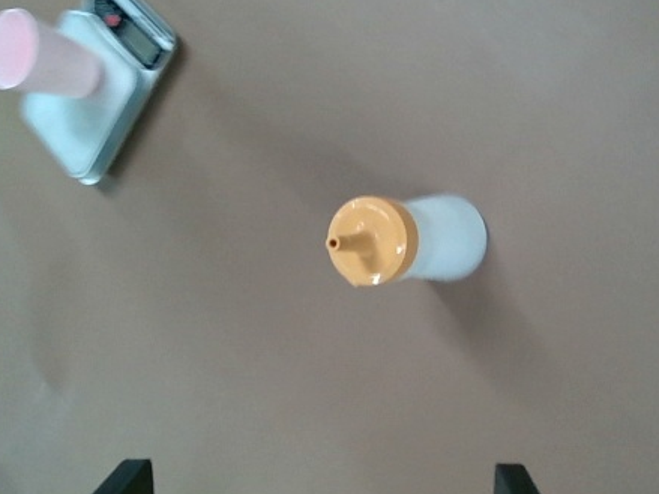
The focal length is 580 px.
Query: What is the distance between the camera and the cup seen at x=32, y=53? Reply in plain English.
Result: Estimated at 22.3 inches.
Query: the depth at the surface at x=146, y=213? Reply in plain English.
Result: 26.1 inches.
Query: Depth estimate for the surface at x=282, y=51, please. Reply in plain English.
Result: Roughly 22.3 inches from the viewpoint.
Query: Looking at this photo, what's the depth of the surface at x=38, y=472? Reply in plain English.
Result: Somewhere near 30.3 inches.
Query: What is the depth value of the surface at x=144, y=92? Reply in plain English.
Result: 24.9 inches from the camera.
